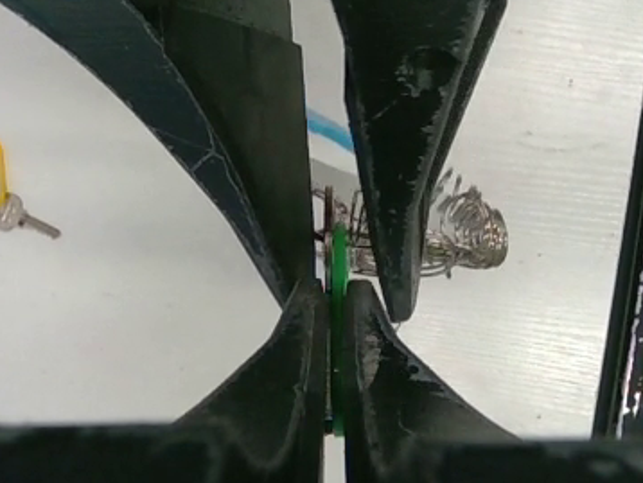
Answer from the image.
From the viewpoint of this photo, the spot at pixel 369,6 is 0.082 m away.
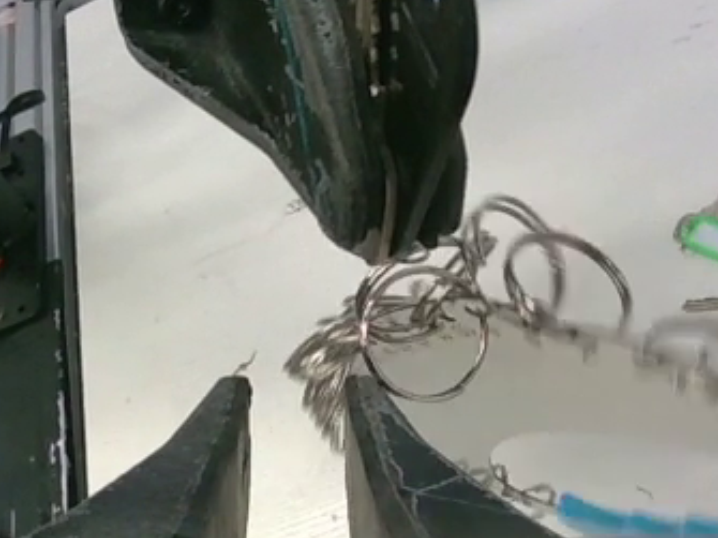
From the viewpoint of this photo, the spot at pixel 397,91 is 0.106 m away.
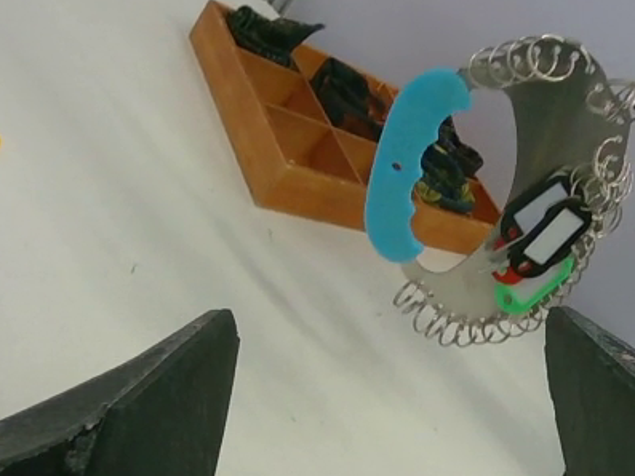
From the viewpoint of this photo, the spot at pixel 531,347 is 0.653 m away.
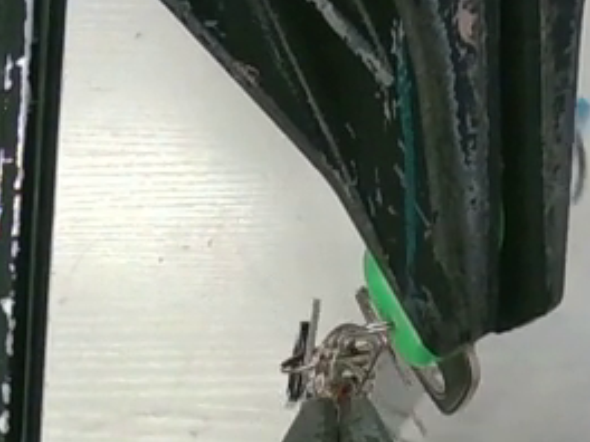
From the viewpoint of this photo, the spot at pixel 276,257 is 0.377 m away.
